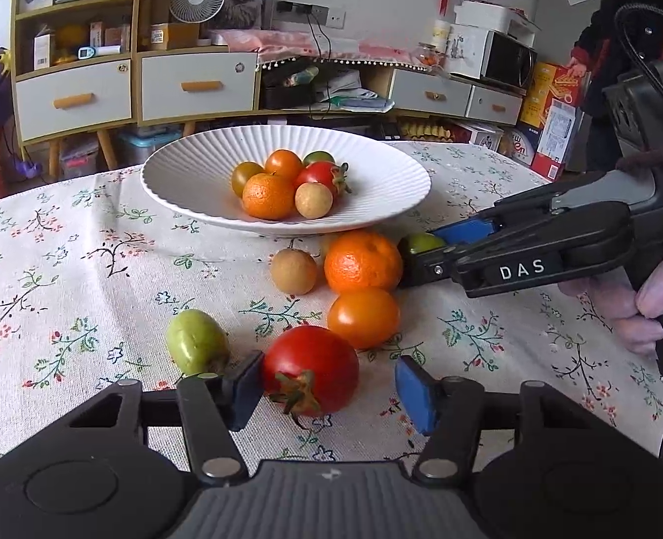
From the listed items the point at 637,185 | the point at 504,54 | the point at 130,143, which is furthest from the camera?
the point at 504,54

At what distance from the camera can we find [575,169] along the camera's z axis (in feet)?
6.216

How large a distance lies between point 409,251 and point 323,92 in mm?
1136

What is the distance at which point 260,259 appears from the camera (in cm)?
22.5

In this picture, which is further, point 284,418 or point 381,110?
point 381,110

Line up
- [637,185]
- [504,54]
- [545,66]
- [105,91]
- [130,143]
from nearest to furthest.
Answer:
[637,185] < [105,91] < [130,143] < [504,54] < [545,66]

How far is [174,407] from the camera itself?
8.8 cm

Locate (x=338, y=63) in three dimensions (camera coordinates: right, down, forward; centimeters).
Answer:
(2.4, -72.8, 116.0)

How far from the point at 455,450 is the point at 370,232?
14.6cm

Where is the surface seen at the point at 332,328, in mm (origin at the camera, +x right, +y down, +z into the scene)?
(0, 28, 173)

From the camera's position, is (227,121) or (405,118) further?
(405,118)

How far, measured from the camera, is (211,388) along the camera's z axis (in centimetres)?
9.8

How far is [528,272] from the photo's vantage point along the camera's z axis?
139mm

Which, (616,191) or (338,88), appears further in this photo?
(338,88)

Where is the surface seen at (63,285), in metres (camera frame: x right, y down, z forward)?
(-0.161, 0.009, 0.179)

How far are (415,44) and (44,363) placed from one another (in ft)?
5.927

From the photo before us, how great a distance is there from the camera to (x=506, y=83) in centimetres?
149.9

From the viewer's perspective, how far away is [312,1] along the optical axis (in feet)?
3.836

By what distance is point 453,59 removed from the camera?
147.5cm

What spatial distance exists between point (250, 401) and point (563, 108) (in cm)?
201.3

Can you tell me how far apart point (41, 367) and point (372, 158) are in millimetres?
284

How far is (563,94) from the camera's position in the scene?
5.099ft

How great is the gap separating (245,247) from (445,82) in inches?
58.06
